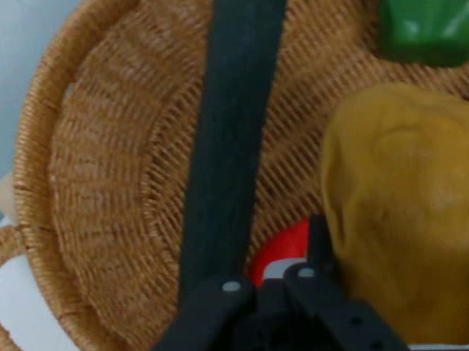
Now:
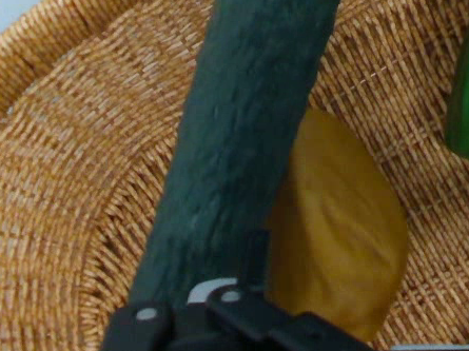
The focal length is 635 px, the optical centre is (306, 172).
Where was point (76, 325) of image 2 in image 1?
[141, 220]
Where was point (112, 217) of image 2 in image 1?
[155, 143]
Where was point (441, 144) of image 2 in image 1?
[376, 57]
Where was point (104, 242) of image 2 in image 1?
[152, 160]
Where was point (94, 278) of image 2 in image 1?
[148, 186]
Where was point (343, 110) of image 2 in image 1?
[306, 44]
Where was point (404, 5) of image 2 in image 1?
out of view
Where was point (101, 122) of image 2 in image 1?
[138, 76]
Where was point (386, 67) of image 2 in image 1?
[331, 11]
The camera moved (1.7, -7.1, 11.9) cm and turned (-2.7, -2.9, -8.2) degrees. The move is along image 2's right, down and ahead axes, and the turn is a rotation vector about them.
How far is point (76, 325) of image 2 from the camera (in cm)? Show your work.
Same point in image 1: (141, 220)
Lens distortion: small
Without the rotation = (141, 220) rotated by (2.7, 2.9, 8.2) degrees = (172, 168)
Parallax in y = 168 - 325 = -157 px
Pixels from centre = 168 - 172 = -4 px
Depth = (focal length × move down - pixels from centre × move ahead) / parallax = (635 × (-7.1) - (-4) × 11.9) / (-157) = (-4508.5 - (-47.6)) / (-157) = -4460.9 / (-157) = 28.4 cm
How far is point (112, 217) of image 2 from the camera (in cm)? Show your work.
Same point in image 1: (155, 143)
Lens distortion: small
Without the rotation = (155, 143) rotated by (2.7, 2.9, 8.2) degrees = (196, 95)
Parallax in y = 95 - 217 = -122 px
Pixels from centre = 95 - 172 = -77 px
Depth = (focal length × move down - pixels from centre × move ahead) / parallax = (635 × (-7.1) - (-77) × 11.9) / (-122) = (-4508.5 - (-916.3)) / (-122) = -3592.2 / (-122) = 29.4 cm
